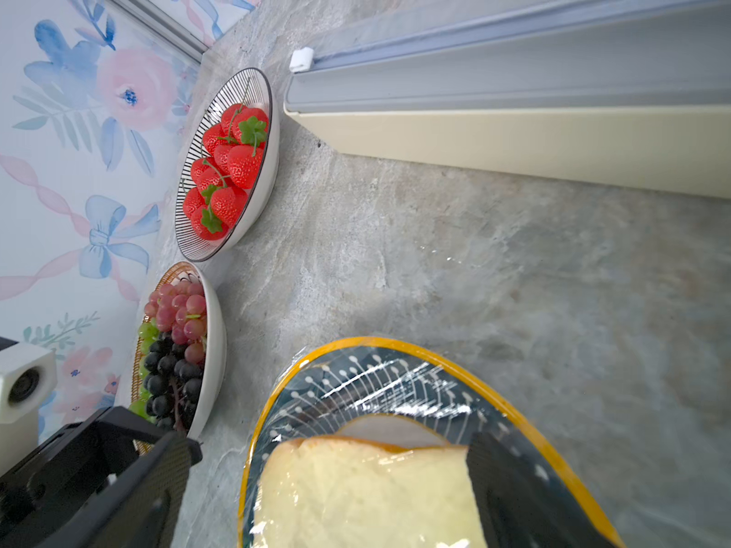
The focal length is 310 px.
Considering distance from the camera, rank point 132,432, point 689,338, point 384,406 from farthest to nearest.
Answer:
point 132,432 → point 384,406 → point 689,338

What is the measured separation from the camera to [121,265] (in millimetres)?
550

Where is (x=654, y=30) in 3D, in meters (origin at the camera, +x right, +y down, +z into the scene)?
(0.081, -0.064, 0.096)

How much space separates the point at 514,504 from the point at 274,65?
17.13 inches

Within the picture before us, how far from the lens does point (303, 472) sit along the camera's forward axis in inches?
6.43

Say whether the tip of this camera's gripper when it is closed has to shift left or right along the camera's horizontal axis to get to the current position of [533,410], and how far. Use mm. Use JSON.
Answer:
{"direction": "right", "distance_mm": 84}

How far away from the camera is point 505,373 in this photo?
0.157 metres

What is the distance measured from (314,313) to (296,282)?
3.6 centimetres

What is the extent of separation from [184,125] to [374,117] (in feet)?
2.017

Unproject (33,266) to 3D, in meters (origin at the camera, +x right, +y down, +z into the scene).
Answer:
(-0.557, -0.012, 0.456)

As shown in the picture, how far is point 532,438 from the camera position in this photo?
0.371 ft

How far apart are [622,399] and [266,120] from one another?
1.037ft

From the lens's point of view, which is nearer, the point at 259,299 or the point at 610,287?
the point at 610,287

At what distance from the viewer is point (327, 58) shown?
185 millimetres

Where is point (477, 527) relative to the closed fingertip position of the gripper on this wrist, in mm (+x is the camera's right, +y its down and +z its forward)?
(49, 35, 21)

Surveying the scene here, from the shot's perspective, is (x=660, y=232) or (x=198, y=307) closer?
(x=660, y=232)

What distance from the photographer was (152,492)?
0.065 metres

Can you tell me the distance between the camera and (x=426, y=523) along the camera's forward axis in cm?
12.6

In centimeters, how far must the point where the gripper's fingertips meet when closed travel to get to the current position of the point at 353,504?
7.0

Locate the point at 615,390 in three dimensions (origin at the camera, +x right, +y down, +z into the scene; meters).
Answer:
(0.098, 0.043, 0.134)

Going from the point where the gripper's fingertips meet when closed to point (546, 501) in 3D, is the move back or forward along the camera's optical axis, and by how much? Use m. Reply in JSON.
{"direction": "back", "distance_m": 0.020}

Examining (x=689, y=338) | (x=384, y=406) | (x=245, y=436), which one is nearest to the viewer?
(x=689, y=338)

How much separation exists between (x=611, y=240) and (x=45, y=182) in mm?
721

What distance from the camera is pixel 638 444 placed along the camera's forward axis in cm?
12.7

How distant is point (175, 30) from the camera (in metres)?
0.538

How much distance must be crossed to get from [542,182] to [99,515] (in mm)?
196

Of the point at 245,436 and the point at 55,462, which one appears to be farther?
the point at 245,436
